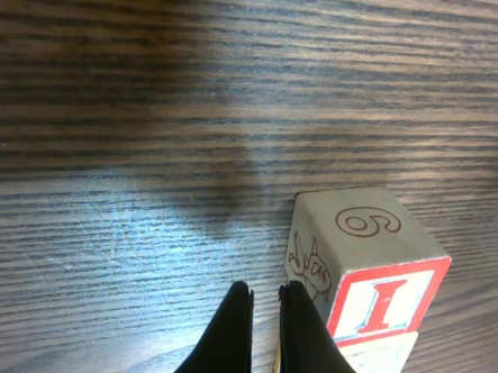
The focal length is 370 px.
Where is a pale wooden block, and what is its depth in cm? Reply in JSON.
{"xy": [369, 262], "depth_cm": 8.2}
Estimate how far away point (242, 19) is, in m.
0.075
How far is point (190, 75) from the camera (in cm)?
7.9
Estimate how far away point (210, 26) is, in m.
0.075
